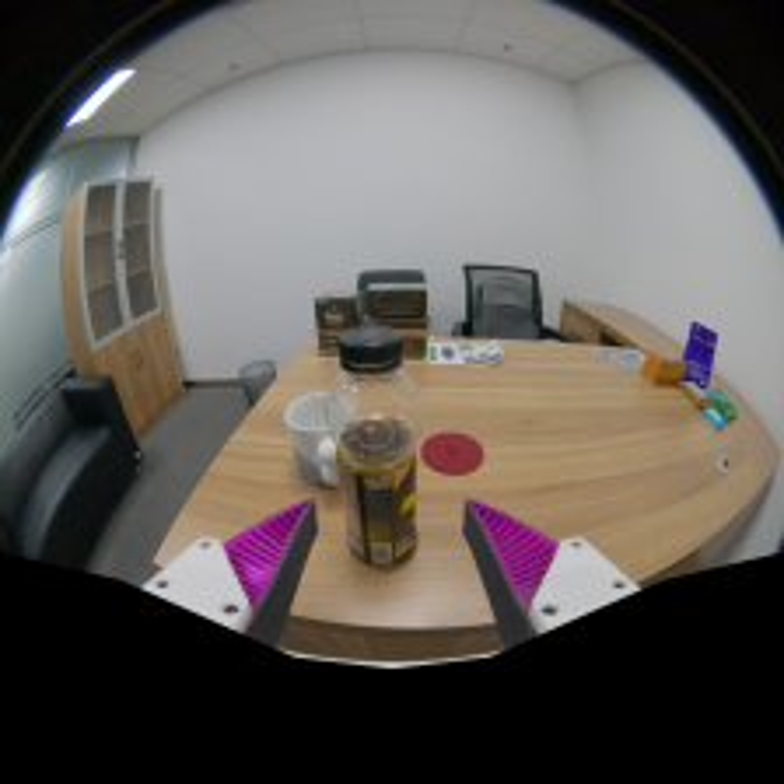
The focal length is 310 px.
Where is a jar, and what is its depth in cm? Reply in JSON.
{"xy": [372, 411], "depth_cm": 19.3}
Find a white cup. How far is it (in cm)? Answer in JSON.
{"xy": [306, 418], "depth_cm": 39.7}
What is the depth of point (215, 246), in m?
1.702
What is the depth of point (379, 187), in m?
1.530
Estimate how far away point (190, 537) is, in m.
0.276
